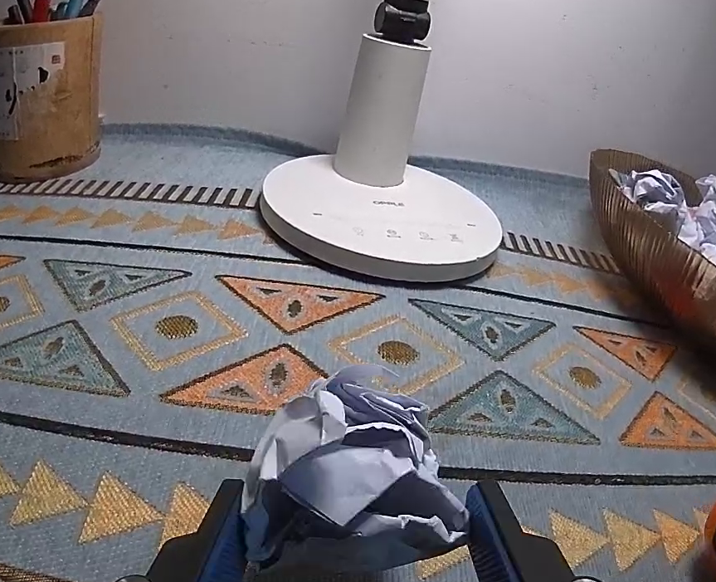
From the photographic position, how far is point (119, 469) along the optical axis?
0.151m

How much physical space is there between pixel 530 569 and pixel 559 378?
17.5 cm

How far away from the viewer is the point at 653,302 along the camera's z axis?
0.293 metres

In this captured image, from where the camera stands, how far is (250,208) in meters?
0.320

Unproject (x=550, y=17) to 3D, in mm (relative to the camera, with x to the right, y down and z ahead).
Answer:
(152, -224, 348)

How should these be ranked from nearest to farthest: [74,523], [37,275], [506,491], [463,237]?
[74,523] < [506,491] < [37,275] < [463,237]

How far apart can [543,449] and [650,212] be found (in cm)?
15.5

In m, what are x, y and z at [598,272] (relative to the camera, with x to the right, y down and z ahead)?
(0.177, -0.018, 0.347)

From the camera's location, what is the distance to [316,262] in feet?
0.920

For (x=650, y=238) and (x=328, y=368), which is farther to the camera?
(x=650, y=238)

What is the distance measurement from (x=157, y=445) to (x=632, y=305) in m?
0.305

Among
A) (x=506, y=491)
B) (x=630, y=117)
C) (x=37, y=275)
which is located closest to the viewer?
(x=506, y=491)

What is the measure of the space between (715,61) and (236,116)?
432 millimetres

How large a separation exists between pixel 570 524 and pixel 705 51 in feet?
1.414

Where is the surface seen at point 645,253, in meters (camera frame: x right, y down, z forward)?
(0.168, -0.027, 0.267)

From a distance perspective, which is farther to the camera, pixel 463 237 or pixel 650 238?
pixel 463 237

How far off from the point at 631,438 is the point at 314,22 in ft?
1.154

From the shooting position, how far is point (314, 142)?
40.9 cm

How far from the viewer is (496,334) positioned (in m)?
0.256

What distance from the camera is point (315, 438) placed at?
9.8 cm

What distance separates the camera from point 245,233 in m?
0.294

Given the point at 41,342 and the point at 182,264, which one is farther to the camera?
the point at 182,264

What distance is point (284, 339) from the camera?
22.3cm
